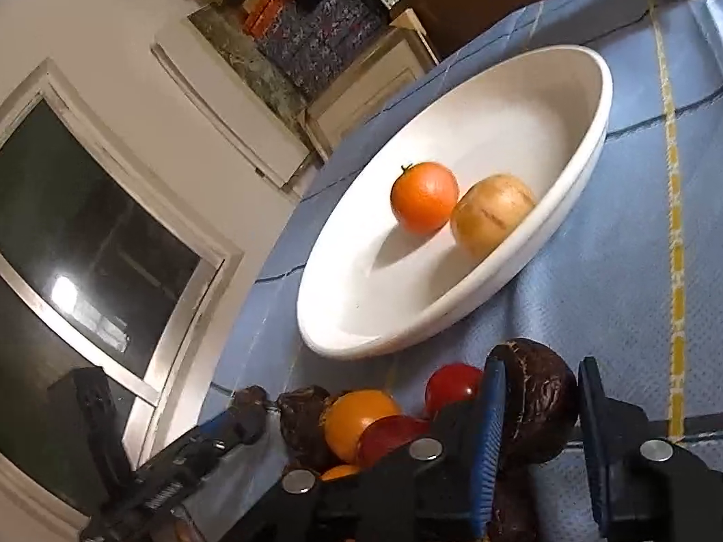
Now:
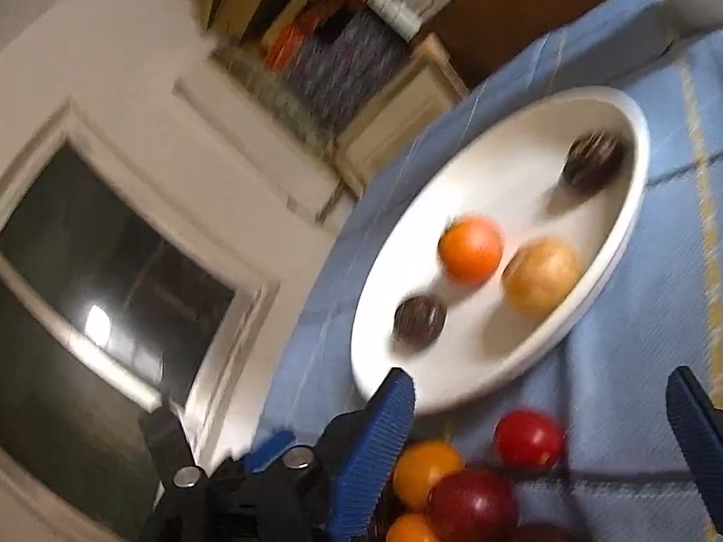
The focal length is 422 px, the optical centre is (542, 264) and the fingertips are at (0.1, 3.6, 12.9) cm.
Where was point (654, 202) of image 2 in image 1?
[617, 150]
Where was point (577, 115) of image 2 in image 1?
[543, 67]
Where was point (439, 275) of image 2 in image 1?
[395, 226]
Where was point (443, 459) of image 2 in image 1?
[376, 406]
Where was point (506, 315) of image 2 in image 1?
[456, 259]
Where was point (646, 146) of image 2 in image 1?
[609, 95]
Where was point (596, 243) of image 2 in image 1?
[553, 186]
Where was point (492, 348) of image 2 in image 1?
[438, 292]
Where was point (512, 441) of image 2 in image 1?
[442, 391]
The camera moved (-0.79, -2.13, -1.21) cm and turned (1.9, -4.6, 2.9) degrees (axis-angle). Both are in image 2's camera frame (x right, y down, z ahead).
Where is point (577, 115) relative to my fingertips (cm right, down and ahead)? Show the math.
Same point in image 1: (543, 67)
Lens distortion: too large to triangulate
Estimated depth ≈ 29.5 cm
Right of the camera ≈ 2.6 cm
Down from the camera ≈ -10.9 cm
Offset = (right, down, depth) − fingertips = (2.6, -10.9, 29.5) − (0.1, 3.6, 12.9) = (2.5, -14.5, 16.6) cm
Between the fingers? no
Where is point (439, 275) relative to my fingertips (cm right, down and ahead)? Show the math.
Same point in image 1: (395, 226)
Lens distortion: small
With the camera's turn undone = (395, 226) rotated by (-1.9, 4.6, -2.9) degrees = (431, 247)
Shift in y = 247 − 275 = -28 px
Pixels from centre = 247 − 264 = -17 px
Depth = (focal length × move down − pixels from centre × move ahead) ÷ shift = (422 × (-2.13) − (-17) × (-1.21)) ÷ (-28) = (-898.86 − 20.57) ÷ (-28) = -919.43 ÷ (-28) = 32.8 cm
Right of the camera ≈ -8.2 cm
Down from the camera ≈ 0.9 cm
Offset = (right, down, depth) − fingertips = (-8.2, 0.9, 32.8) − (0.1, 3.6, 12.9) = (-8.3, -2.7, 19.9) cm
Between the fingers? no
